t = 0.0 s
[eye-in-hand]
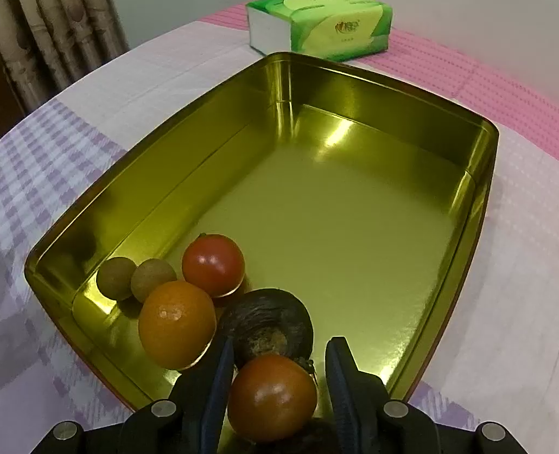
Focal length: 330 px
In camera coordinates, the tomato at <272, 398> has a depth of 0.097 m.
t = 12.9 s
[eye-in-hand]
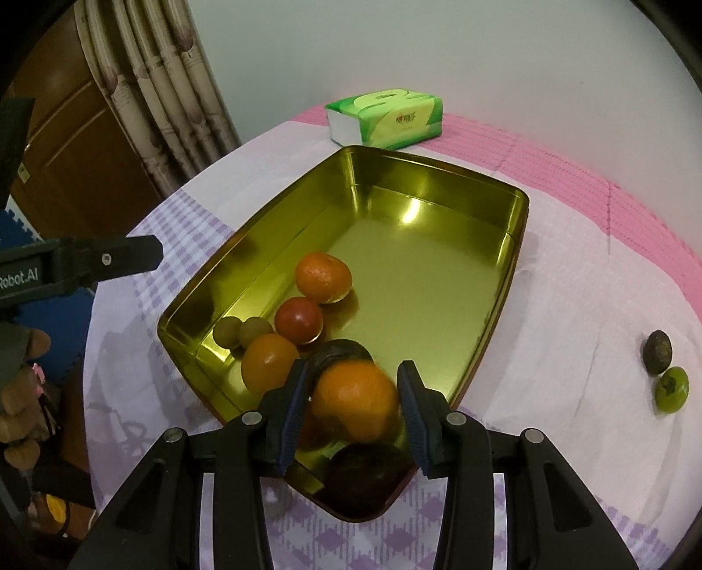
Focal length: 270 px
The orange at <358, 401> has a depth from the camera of 0.096 m.
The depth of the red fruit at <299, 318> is 0.161 m.
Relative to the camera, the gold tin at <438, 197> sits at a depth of 0.225 m.
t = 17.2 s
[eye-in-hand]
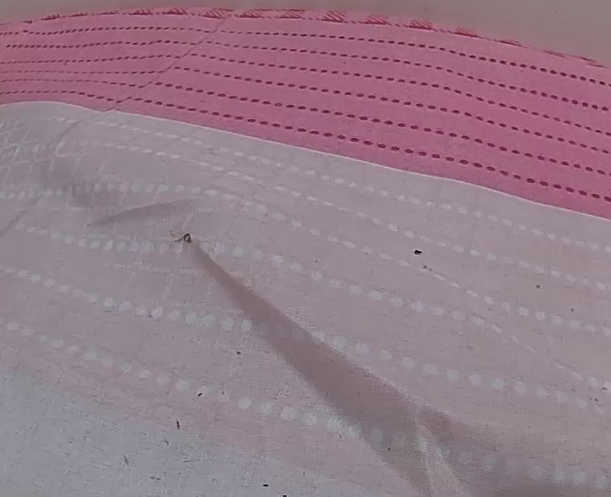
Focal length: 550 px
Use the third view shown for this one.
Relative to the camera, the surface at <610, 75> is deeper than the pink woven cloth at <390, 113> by 0.038 m.
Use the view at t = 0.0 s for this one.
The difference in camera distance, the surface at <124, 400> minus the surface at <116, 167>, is -0.070 m.
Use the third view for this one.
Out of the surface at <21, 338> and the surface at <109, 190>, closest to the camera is the surface at <21, 338>.
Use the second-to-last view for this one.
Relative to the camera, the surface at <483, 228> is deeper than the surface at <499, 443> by 0.144 m.
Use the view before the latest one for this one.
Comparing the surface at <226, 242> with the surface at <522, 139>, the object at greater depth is the surface at <522, 139>.
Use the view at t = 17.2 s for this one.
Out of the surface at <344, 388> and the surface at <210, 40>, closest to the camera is the surface at <344, 388>.
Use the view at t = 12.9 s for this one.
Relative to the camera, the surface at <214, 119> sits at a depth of 0.828 m.
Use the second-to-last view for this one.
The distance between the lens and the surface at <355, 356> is 0.140 m.
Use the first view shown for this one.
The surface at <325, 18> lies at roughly 0.278 m from the camera.
